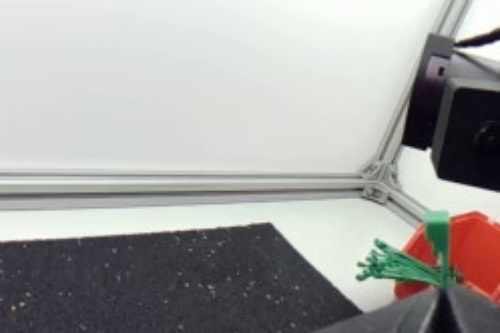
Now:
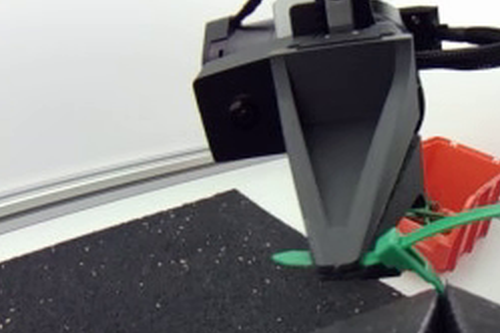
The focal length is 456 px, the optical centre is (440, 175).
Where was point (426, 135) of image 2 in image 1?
[464, 208]
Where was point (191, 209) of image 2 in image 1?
[224, 234]
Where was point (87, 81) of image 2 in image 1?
[145, 82]
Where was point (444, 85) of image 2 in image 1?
hidden
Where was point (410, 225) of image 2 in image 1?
hidden
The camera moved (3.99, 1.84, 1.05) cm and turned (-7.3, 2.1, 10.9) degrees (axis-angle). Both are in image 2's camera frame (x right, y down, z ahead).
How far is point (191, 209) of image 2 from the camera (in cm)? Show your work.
Match in image 1: (224, 234)
Lens distortion: too large to triangulate
Depth by eye ~ 55.7 cm
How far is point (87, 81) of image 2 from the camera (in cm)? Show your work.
Match in image 1: (145, 82)
Lens distortion: too large to triangulate
Depth by eye ~ 46.7 cm
